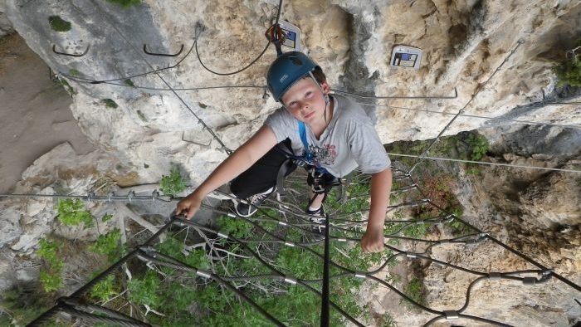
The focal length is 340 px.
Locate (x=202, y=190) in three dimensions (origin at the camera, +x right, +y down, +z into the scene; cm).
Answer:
(-44, 14, 174)

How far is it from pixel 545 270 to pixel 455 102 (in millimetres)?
1710

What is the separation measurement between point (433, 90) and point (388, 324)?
13.3 feet

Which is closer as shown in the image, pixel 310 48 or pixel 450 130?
pixel 310 48

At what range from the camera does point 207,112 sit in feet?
10.5

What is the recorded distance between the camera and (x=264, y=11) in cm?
231

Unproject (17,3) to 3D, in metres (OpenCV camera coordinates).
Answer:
(-1.81, -1.06, 2.28)

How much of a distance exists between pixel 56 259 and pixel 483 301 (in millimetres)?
5346

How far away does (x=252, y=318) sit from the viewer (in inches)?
128

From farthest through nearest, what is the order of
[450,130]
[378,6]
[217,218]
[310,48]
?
[217,218], [450,130], [310,48], [378,6]

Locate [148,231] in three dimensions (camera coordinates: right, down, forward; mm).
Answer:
(-1922, 925, 4641)

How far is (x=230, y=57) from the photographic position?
2.63 m

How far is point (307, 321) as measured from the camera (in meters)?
3.77

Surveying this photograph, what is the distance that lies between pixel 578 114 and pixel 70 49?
13.3 ft

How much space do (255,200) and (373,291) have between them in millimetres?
3239

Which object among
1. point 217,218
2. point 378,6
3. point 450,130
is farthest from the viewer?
point 217,218

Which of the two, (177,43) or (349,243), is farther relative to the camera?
(349,243)

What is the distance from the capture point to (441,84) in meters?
2.70

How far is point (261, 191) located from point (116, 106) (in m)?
1.62

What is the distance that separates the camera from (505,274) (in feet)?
5.63

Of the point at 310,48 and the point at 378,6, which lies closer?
the point at 378,6

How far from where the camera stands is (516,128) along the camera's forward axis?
3.56 metres

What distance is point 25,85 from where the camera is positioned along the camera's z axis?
12.7 ft
